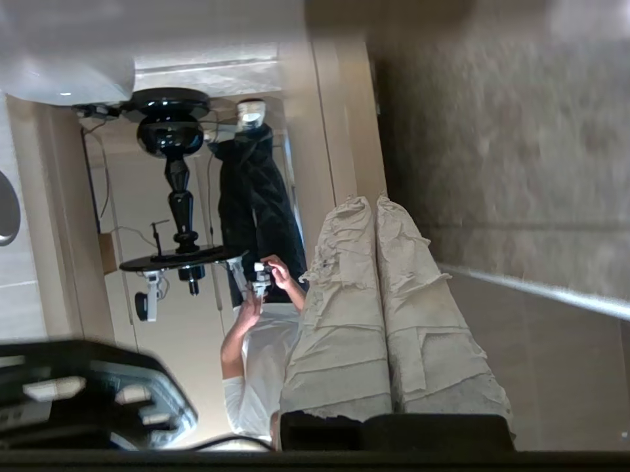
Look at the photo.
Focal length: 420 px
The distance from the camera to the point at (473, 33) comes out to 44.6 centimetres.
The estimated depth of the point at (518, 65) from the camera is 37.8 centimetres.
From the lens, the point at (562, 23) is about 31.7 centimetres away.
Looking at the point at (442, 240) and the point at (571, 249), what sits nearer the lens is the point at (571, 249).
